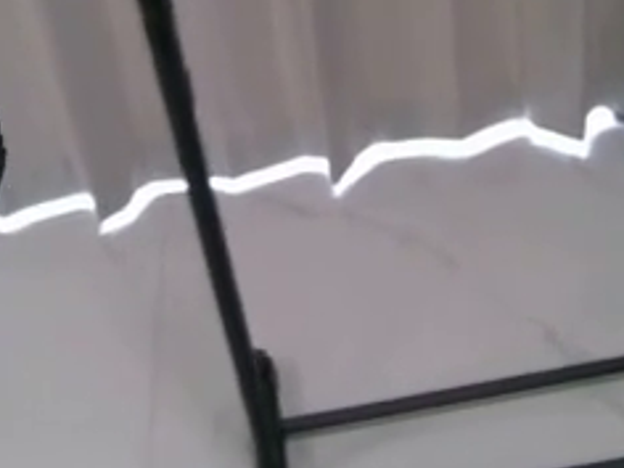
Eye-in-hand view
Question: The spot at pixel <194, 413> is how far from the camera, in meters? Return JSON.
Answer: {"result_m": 1.12}

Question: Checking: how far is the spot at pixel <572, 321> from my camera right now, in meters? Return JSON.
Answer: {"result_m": 1.17}

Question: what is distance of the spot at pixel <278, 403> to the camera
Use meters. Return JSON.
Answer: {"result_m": 1.10}

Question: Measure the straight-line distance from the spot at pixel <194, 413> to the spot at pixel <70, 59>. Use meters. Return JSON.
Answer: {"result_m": 0.62}

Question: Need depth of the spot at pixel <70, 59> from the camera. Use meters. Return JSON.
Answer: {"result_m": 1.36}

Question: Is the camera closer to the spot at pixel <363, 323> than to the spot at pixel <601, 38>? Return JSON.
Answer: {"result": true}

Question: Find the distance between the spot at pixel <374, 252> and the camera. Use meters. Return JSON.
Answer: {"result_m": 1.35}

